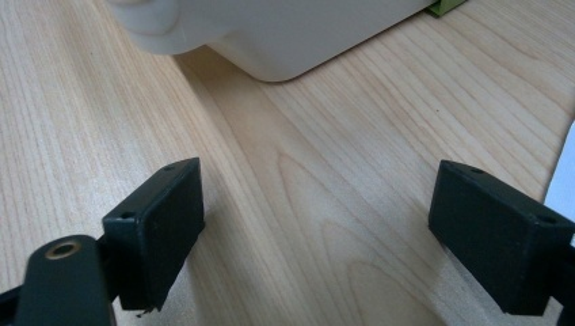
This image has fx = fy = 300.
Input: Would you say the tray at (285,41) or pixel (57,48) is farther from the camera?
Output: Pixel (57,48).
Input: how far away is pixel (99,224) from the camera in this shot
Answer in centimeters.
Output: About 10.1 centimeters.
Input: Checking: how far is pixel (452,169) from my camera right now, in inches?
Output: About 3.1 inches.
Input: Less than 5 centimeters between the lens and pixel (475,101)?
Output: No.
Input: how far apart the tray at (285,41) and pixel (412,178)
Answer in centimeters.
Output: About 6.9 centimeters.
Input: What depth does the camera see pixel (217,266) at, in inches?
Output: About 3.7 inches.
